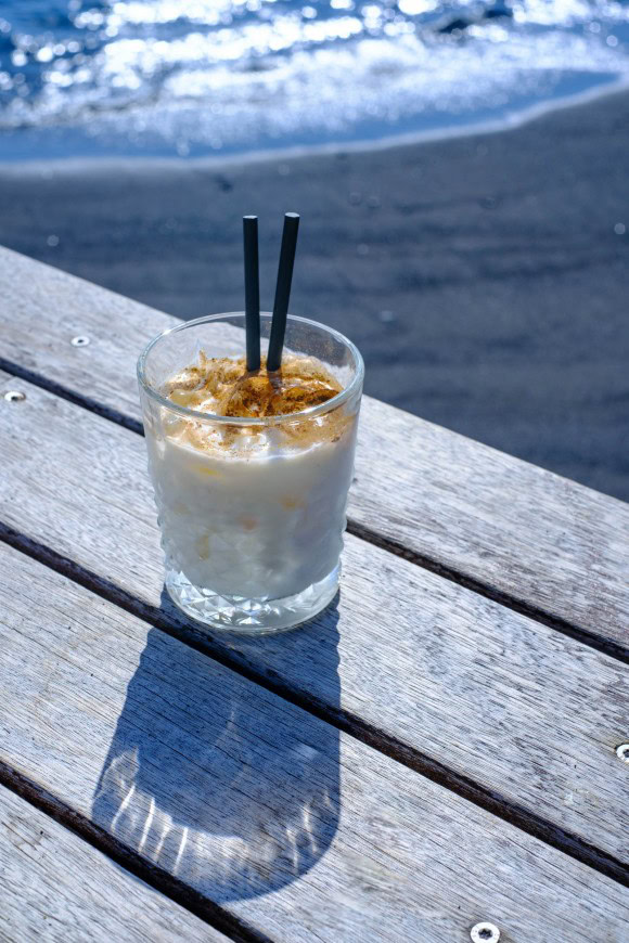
Input: Planning a pinch grasp: is the clear glass tumbler narrower than the 140 mm finger gap?
Output: Yes.
Input: Give an estimate of the overall length of the glass rim. (Unit: millimeters)
Output: 81
Input: Would you mind estimating how wide the black straw near (x=283, y=291) is? (Unit: millimeters)
Output: 5
Input: Confirm or deny: the creamy white drink is wider than 30 mm.
Output: Yes.
Input: Estimate the camera's range to the glass rim. (Unit: millimeters)
Output: 525
